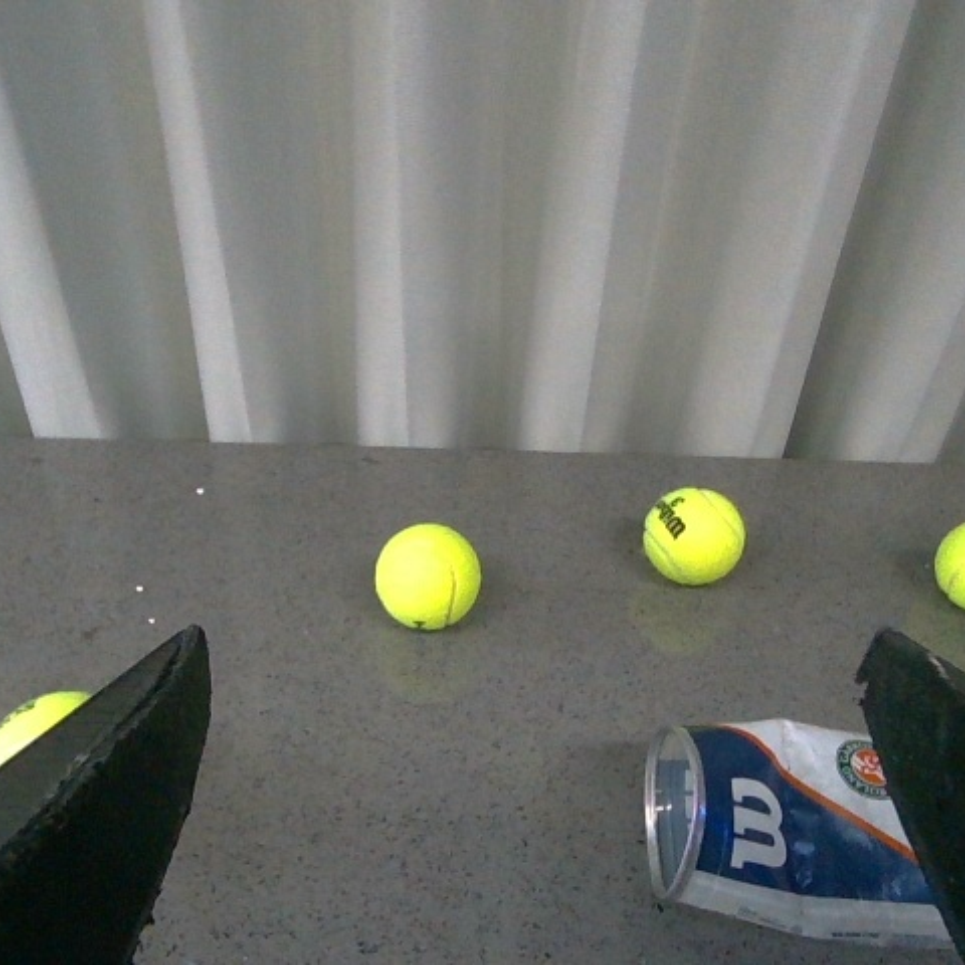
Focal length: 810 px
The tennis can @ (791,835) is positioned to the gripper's right.
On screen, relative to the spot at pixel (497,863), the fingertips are higher.
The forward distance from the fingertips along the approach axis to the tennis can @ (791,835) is 14 centimetres.
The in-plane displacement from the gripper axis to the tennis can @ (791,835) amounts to 13 centimetres to the right and 22 centimetres down.
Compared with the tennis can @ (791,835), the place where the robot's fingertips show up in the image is higher.
